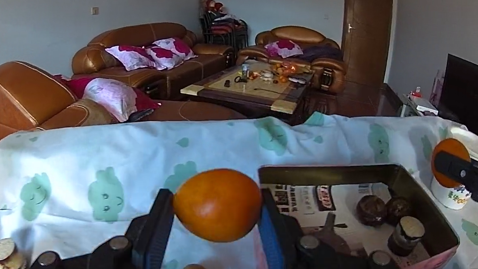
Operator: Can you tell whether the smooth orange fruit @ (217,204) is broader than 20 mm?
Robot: yes
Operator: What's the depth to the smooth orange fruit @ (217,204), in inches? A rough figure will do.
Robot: The depth is 4 in.
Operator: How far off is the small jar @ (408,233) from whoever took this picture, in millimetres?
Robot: 170 mm from the camera.
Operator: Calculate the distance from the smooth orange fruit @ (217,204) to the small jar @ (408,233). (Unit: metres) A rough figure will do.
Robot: Close to 0.21 m.
